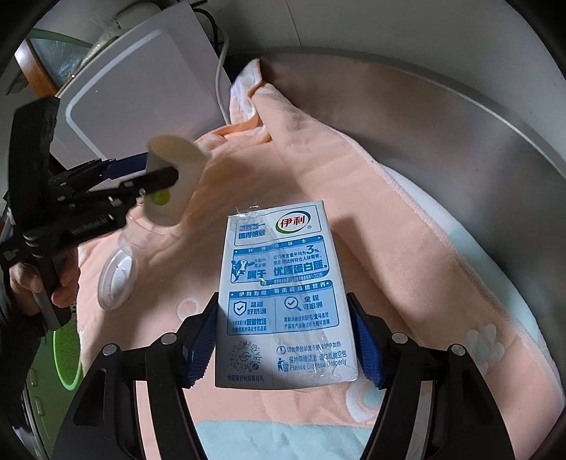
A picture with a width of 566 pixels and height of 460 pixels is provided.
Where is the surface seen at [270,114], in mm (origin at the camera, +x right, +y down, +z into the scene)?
(-14, -144, 218)

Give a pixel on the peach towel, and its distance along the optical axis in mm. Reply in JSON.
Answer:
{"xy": [319, 148], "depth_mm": 203}

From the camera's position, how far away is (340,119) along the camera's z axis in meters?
0.202

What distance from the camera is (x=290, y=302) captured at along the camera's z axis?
0.095 meters

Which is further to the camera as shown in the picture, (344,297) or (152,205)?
(152,205)

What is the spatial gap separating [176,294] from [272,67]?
30.7 cm

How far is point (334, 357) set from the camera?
0.257 feet

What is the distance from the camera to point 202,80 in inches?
9.29

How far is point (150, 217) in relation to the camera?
0.629ft

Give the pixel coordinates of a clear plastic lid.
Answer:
(116, 279)

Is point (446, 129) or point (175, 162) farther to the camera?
point (175, 162)

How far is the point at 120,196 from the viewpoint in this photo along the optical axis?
118 millimetres

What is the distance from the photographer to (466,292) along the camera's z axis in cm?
11.1

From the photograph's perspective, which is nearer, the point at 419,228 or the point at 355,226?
the point at 419,228

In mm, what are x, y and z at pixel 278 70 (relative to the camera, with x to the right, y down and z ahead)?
(-6, -226, 223)

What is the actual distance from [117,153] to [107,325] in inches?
9.77

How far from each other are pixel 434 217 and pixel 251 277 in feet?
0.474

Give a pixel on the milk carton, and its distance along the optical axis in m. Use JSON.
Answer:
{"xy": [283, 283], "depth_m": 0.101}

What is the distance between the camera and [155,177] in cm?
14.6

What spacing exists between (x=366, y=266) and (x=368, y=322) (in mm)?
82
